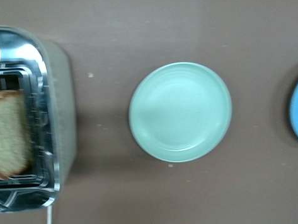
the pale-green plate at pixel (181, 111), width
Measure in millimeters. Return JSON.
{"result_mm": 203}
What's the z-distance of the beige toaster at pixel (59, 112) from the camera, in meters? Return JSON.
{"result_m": 0.347}
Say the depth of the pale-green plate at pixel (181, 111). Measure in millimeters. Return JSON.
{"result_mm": 497}
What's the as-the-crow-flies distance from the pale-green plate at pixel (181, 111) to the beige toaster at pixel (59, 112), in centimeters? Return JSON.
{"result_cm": 25.9}
